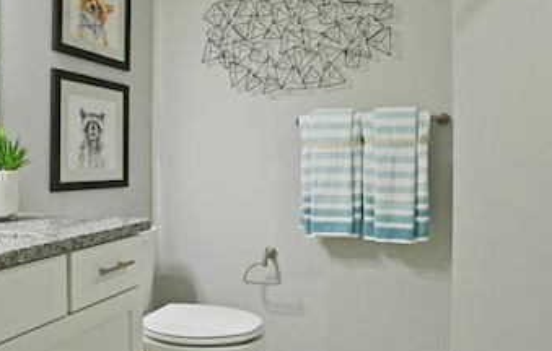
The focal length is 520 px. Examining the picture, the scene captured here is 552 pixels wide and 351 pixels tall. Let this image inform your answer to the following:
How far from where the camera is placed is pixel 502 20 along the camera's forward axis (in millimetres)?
1656

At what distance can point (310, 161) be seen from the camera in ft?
7.41

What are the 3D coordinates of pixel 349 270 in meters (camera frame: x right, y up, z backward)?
(0.34, -0.44, -2.37)

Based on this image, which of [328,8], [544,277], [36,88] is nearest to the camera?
[544,277]

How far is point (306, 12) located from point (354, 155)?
720 mm

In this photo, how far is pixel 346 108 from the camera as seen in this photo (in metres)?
2.36

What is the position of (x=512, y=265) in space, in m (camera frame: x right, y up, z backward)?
(0.76, -0.29, -1.65)

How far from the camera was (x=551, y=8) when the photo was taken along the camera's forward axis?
62.8 inches

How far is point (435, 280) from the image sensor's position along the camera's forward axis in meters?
2.23

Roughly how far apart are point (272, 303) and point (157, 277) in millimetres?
646

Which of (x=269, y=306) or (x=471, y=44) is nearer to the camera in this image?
(x=471, y=44)

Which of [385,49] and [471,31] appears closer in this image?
[471,31]

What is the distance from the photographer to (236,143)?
2560mm

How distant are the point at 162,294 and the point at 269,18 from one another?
150cm

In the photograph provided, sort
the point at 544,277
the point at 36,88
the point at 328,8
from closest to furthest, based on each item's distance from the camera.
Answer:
the point at 544,277
the point at 36,88
the point at 328,8

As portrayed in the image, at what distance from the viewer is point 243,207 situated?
8.39 ft

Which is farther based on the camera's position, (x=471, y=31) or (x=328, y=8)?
(x=328, y=8)

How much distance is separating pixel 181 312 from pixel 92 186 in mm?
675

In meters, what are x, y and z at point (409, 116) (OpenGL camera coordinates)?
(0.55, 0.24, -2.11)

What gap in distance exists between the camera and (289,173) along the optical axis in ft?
8.11

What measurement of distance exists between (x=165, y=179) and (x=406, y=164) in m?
1.26

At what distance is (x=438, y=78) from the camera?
7.25 feet

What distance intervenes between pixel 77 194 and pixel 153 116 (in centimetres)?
67
